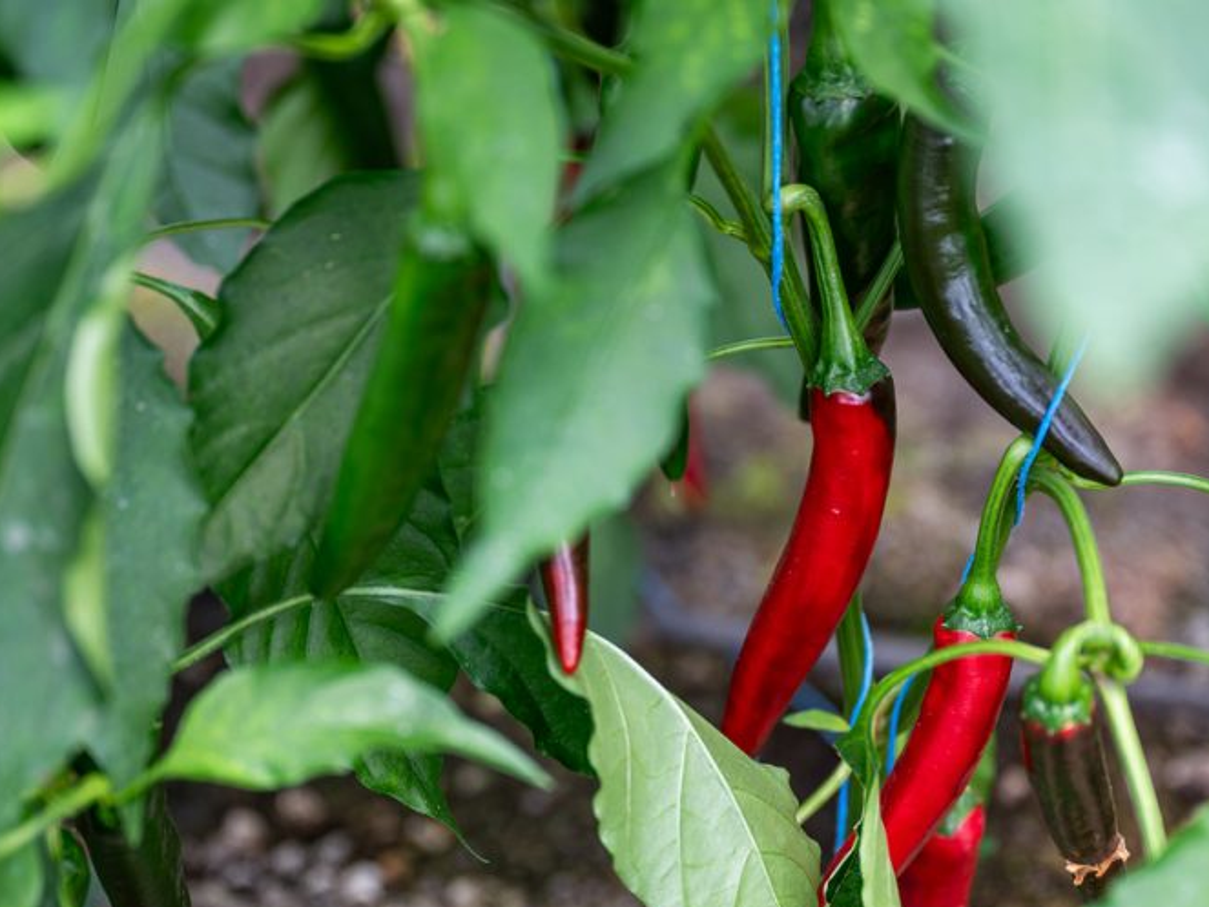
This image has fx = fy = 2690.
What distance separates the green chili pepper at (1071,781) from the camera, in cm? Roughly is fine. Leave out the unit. 66
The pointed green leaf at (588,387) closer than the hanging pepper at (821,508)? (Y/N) Y
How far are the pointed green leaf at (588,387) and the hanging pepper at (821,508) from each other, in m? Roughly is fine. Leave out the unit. 0.19
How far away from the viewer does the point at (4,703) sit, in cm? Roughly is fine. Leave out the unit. 53
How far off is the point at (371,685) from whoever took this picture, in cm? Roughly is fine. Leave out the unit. 55
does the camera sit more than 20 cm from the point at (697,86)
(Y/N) Y
